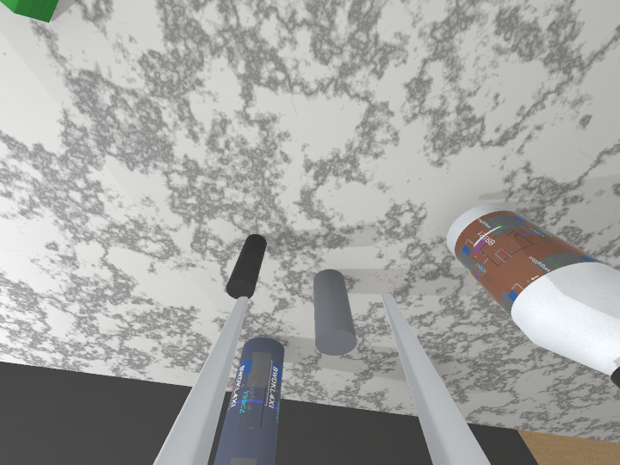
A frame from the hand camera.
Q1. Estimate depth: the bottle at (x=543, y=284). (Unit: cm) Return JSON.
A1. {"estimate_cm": 13.8}

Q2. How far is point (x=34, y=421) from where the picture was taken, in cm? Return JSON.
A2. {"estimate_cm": 43.6}

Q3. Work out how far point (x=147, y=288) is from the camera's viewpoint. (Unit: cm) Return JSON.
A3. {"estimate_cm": 25.4}

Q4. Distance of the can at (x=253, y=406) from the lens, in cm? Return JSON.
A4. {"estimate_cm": 22.7}

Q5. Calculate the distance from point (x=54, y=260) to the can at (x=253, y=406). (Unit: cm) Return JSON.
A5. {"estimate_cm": 24.4}

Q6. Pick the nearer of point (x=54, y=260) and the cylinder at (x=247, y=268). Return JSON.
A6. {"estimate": "cylinder at (x=247, y=268)"}

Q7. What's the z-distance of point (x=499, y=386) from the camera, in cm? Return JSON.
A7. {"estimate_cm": 36.5}

